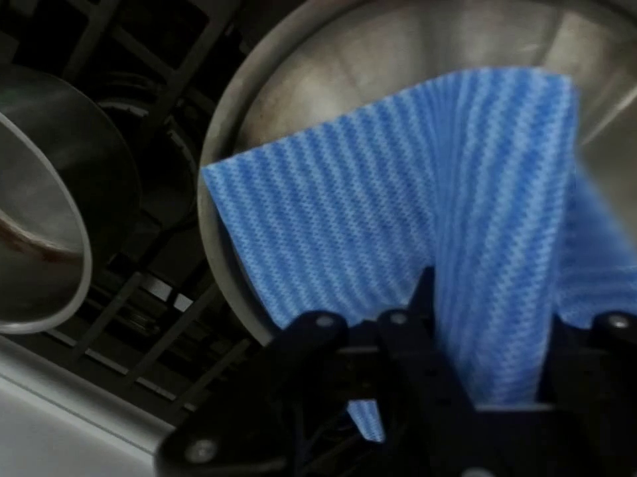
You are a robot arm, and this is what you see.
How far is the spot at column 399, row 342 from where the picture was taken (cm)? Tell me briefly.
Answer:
11.4 cm, roughly.
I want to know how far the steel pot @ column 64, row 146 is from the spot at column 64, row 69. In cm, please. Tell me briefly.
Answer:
Looks like 8.2 cm.
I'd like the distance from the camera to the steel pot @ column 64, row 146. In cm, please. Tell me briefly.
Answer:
Somewhere near 25.9 cm.
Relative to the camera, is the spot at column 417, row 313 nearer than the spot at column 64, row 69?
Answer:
Yes
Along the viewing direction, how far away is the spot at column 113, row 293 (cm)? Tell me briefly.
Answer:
Roughly 40.8 cm.
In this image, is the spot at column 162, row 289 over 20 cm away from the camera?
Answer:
Yes
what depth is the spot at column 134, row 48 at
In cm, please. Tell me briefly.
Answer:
About 29.7 cm from the camera.
